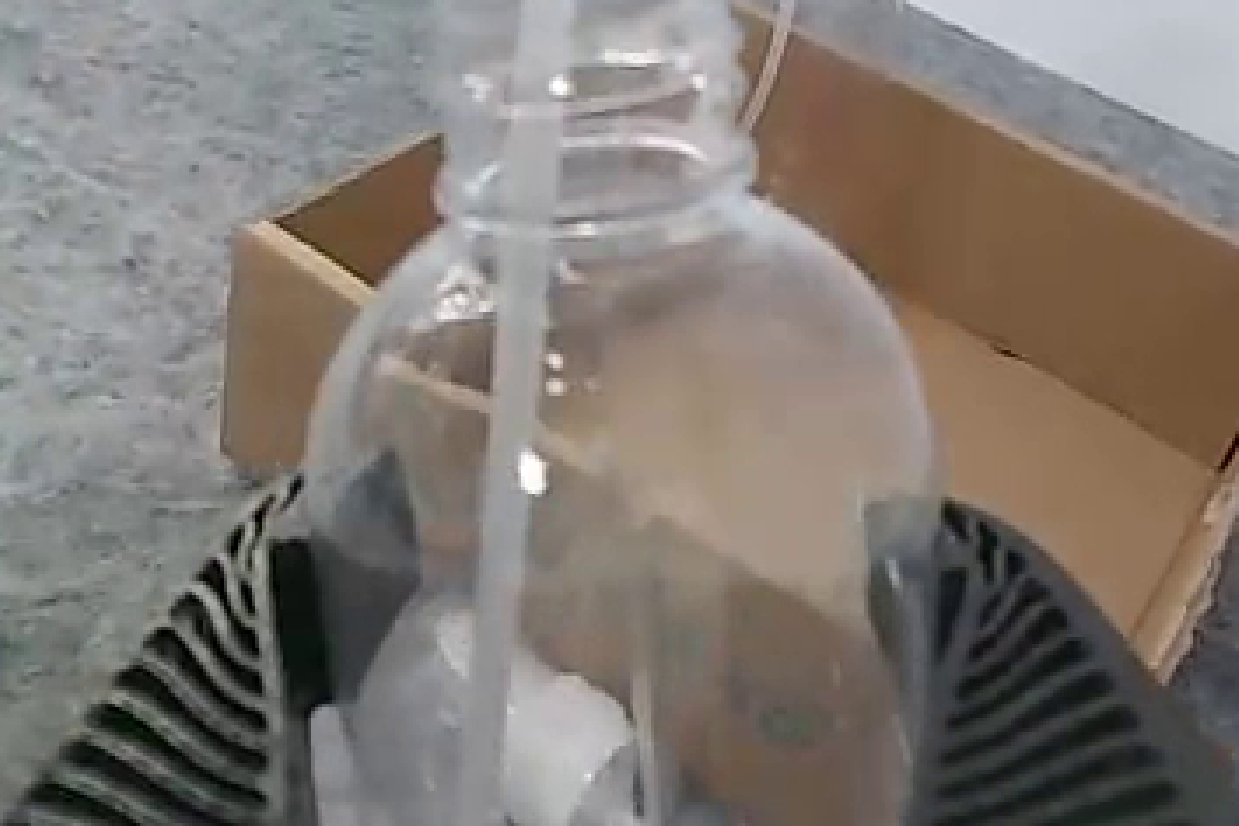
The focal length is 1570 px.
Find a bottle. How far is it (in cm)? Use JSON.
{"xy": [726, 474], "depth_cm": 11.0}
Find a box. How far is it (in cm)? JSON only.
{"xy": [1107, 344], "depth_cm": 36.4}
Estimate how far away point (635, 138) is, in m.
0.11
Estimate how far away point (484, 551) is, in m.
0.11
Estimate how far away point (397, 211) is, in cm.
31.3
